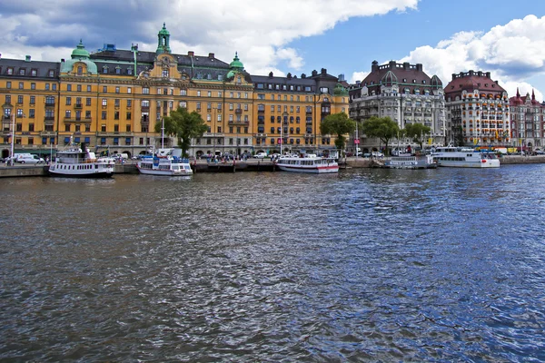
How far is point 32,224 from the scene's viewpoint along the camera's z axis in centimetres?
3356

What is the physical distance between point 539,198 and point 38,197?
53785mm

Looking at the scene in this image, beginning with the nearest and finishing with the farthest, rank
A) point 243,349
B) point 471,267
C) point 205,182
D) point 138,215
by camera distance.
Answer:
1. point 243,349
2. point 471,267
3. point 138,215
4. point 205,182

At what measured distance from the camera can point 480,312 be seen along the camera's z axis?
17281 mm

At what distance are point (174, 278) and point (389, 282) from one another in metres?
9.41

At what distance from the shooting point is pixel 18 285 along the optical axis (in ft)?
64.8

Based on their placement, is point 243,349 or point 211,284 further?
point 211,284

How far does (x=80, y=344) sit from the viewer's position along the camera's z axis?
47.7 feet

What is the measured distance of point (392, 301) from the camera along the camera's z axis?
18281mm

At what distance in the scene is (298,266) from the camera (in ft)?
75.8

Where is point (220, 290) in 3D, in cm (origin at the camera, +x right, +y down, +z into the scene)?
(-214, 448, 1950)

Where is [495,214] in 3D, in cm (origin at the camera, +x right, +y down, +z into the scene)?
(1845, 274, 3941)

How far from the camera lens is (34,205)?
1727 inches

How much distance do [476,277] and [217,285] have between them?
11.6m

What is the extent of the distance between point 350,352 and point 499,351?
4.50m

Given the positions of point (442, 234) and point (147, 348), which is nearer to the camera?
point (147, 348)

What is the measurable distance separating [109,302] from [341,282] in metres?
9.51

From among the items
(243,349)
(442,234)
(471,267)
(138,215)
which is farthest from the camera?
(138,215)

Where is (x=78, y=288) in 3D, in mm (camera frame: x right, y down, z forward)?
(-7958, 4380, 19547)

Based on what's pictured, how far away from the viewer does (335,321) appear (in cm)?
1636

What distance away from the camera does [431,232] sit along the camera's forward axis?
3178 cm

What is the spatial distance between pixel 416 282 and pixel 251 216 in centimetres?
1958

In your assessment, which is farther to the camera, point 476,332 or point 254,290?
point 254,290
